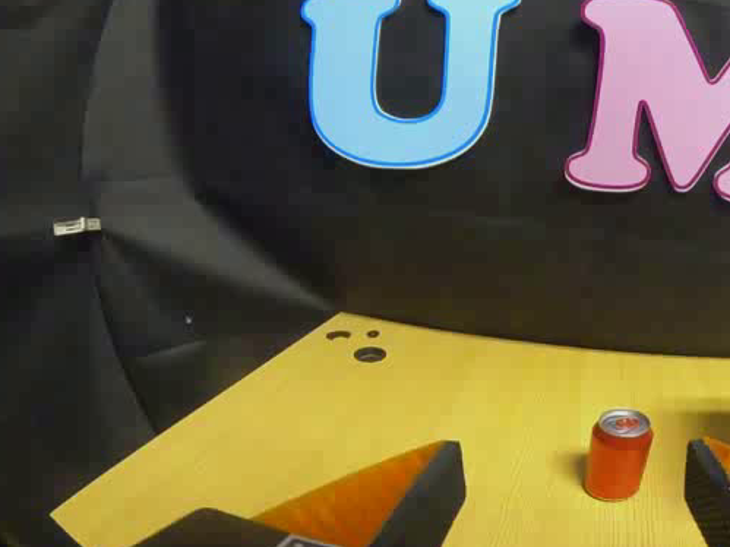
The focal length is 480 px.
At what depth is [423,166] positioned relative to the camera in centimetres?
65.6

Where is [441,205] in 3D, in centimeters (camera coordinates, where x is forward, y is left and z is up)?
(67.6, -11.0, 11.3)

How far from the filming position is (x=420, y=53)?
1.940 feet

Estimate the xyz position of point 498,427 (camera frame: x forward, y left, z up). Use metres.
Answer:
(0.546, -0.152, -0.222)

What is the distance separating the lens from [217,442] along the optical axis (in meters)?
0.555

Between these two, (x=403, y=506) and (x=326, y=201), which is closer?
(x=403, y=506)

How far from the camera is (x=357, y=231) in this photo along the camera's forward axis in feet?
2.505

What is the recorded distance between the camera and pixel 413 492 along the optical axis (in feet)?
0.408

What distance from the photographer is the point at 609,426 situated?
0.376 m

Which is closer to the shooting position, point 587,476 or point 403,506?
point 403,506

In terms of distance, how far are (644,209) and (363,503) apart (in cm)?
58.4

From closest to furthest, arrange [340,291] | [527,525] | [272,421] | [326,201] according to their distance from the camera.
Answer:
1. [527,525]
2. [272,421]
3. [326,201]
4. [340,291]

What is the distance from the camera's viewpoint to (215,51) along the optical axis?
74.3cm

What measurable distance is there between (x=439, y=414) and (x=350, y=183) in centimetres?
40.5

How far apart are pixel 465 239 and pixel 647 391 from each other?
371mm

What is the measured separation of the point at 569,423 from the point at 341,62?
25.83 inches

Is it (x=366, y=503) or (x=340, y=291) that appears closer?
(x=366, y=503)

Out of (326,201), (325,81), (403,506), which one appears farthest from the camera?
(326,201)

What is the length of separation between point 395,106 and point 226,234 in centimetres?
42.7

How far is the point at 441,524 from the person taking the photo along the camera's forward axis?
13.4 centimetres

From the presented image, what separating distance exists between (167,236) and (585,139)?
2.446ft

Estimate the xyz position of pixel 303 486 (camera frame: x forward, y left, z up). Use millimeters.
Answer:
(477, 92, -259)

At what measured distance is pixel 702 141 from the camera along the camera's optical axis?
1.491 feet
